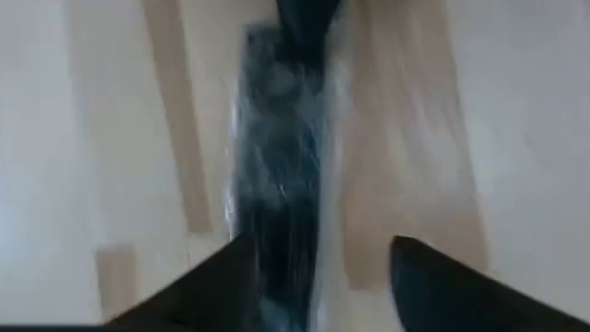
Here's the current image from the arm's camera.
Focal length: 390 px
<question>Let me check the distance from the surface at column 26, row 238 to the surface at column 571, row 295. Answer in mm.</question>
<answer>191 mm</answer>
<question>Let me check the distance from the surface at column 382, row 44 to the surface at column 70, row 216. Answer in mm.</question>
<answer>127 mm</answer>
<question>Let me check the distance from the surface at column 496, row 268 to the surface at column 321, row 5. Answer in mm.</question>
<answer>102 mm</answer>
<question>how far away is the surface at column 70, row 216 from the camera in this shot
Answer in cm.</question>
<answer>13.8 cm</answer>
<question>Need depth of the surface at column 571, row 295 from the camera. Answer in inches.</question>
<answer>4.9 in</answer>
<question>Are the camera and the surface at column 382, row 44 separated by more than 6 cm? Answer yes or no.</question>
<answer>yes</answer>
